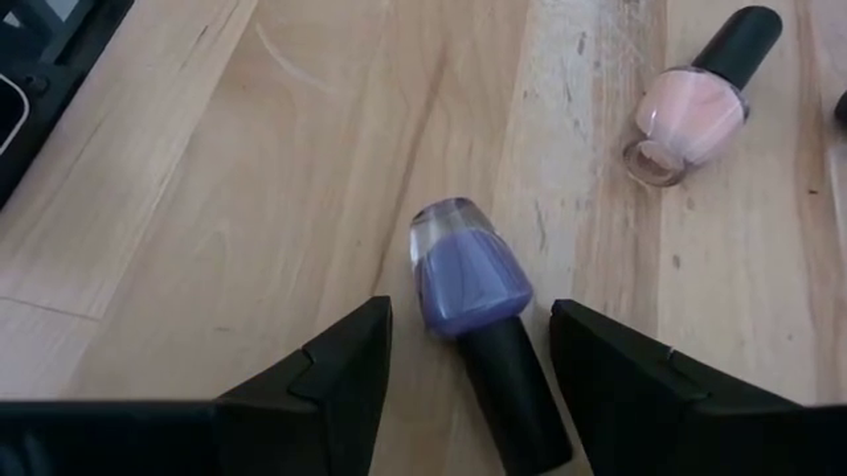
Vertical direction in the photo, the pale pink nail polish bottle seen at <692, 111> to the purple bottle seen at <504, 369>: down.
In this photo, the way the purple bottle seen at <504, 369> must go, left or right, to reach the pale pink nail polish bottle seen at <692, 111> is right.
